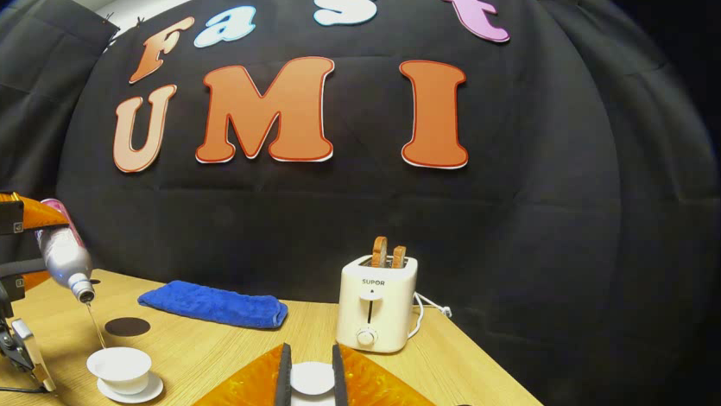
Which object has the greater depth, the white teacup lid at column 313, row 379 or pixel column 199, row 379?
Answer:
pixel column 199, row 379
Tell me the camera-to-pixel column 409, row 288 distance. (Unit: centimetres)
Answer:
38.0 centimetres
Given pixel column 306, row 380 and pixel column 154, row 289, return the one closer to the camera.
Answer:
pixel column 306, row 380
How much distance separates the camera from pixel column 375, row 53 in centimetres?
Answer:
56.5 centimetres
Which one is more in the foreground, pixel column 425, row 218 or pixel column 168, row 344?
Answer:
pixel column 168, row 344
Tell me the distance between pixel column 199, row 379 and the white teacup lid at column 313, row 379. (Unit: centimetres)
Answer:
28.6 centimetres
